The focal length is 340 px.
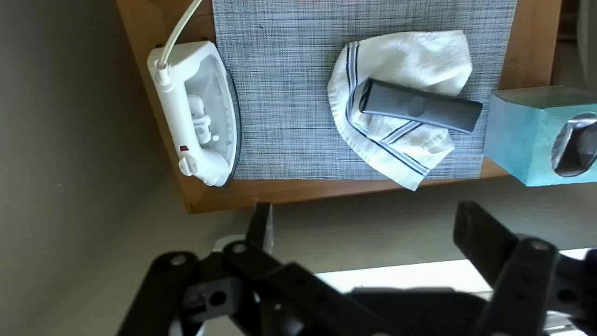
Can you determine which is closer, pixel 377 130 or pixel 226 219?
pixel 377 130

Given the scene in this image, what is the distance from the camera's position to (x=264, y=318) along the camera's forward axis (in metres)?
0.097

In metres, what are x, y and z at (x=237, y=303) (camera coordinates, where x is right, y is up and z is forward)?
(-0.021, -0.045, 0.116)

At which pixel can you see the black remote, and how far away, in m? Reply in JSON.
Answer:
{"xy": [419, 106], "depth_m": 0.513}

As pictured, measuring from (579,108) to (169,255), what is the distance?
53.4 cm

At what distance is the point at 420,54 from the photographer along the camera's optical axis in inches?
19.69

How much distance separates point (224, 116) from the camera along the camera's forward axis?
54.6 cm

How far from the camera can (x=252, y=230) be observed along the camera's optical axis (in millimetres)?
129

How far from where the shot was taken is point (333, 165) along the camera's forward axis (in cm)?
61.5

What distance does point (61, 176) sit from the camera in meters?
0.681

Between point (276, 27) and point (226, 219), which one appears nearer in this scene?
point (276, 27)

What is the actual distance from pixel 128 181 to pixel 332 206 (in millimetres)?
552

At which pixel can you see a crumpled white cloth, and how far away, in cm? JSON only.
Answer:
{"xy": [406, 53], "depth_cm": 50.3}

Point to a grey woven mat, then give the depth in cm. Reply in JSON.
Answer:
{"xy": [284, 93], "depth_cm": 56.4}

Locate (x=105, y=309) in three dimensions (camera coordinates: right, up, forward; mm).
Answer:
(-332, -239, 584)

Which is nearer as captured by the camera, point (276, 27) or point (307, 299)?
point (307, 299)

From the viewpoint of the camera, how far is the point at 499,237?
12.6 centimetres

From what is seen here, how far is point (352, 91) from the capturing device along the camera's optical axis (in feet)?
1.770

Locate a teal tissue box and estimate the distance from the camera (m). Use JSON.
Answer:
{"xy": [510, 140], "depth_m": 0.517}

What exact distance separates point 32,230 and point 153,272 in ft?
2.186

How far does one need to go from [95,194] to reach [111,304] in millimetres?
288

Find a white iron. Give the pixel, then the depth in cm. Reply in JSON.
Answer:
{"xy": [175, 112], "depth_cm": 45.8}
